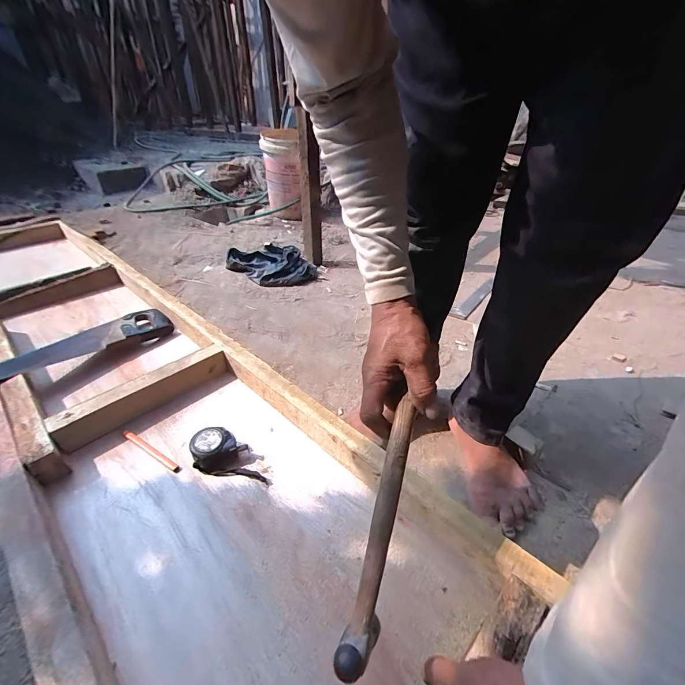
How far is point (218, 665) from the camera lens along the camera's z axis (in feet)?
1.135

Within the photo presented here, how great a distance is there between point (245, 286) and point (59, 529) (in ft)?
2.749

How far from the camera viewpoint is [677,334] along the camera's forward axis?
986 millimetres

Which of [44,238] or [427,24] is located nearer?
[427,24]

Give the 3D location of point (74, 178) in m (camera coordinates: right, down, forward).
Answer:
(-1.749, -1.067, 2.187)

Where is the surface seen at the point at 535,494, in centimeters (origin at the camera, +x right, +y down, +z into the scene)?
(31.0, 24.3, 53.8)

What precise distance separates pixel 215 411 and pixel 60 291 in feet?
2.221

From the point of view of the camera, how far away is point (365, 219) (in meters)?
0.342

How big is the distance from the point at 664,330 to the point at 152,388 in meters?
1.397

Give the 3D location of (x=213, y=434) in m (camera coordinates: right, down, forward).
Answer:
(-0.204, 0.146, 0.534)

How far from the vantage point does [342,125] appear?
321mm

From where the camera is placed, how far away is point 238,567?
42.0 centimetres

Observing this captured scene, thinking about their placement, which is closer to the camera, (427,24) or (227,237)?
(427,24)

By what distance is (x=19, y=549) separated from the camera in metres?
0.393

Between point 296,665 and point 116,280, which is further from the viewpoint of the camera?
point 116,280

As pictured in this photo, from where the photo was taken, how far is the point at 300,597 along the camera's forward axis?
39.5 cm

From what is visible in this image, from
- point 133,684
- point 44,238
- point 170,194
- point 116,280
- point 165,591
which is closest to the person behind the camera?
point 133,684

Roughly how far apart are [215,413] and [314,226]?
81.9cm

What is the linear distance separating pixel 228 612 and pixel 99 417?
1.210 feet

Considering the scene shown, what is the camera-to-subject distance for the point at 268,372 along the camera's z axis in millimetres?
630

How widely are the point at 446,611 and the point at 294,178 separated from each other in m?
1.681

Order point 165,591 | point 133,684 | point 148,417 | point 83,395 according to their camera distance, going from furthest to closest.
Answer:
point 83,395, point 148,417, point 165,591, point 133,684

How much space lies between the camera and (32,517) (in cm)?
42.7
